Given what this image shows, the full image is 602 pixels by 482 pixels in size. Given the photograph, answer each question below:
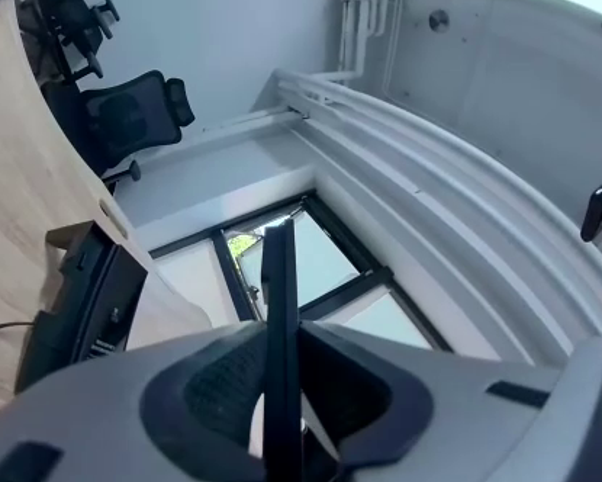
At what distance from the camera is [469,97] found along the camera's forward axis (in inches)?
57.00

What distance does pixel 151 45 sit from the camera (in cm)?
111.8

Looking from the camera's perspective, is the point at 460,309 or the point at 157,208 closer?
the point at 460,309

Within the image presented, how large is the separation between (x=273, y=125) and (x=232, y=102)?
0.523 metres

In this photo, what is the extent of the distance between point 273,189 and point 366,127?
786 mm

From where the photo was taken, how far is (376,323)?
1.229 meters

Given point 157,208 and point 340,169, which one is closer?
point 157,208

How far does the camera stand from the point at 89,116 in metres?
0.789

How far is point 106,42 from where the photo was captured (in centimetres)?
90.4

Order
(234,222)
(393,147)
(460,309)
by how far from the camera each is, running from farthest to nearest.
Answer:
1. (234,222)
2. (393,147)
3. (460,309)

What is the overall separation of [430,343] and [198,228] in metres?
1.648

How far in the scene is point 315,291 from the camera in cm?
147.8

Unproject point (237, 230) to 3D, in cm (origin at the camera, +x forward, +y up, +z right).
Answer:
(159.3, 7.7, -47.6)

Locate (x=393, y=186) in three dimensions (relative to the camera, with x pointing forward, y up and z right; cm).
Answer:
(134.3, 34.0, 60.3)

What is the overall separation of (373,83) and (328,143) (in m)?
1.045

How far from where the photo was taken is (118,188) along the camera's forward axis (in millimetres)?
1473

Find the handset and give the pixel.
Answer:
(87, 301)

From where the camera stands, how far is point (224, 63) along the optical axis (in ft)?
4.972
